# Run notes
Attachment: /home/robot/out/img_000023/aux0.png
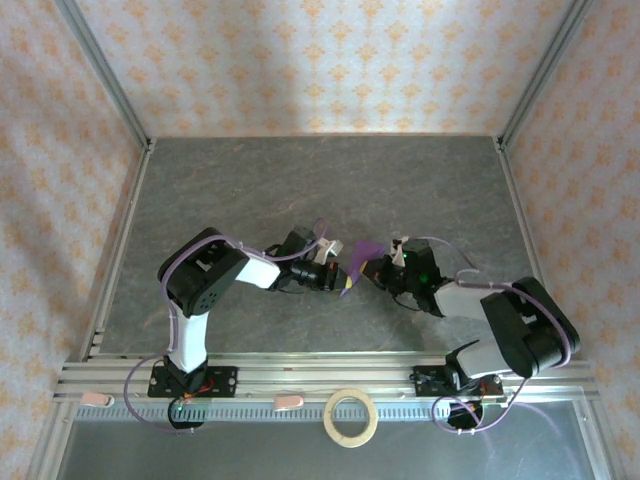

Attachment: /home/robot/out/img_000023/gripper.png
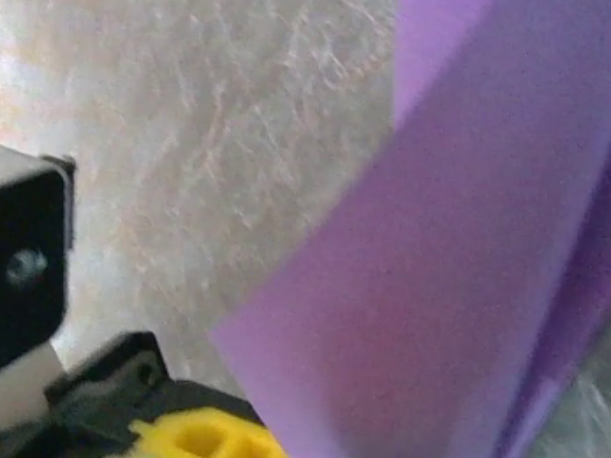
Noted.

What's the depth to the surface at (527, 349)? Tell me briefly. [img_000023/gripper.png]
Around 10.9 centimeters.

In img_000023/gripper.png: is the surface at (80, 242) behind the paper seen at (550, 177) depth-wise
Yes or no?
Yes.

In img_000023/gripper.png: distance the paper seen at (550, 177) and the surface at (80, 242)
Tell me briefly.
About 30.1 centimeters apart.

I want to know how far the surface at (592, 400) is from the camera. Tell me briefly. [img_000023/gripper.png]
Close to 10.1 centimeters.

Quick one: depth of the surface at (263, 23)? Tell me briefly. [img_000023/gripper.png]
I'd say 17.5 centimeters.

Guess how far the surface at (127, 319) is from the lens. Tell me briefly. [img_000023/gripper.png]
Roughly 30.1 centimeters from the viewpoint.

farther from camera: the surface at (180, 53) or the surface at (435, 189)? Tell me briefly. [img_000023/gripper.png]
Probably the surface at (180, 53).

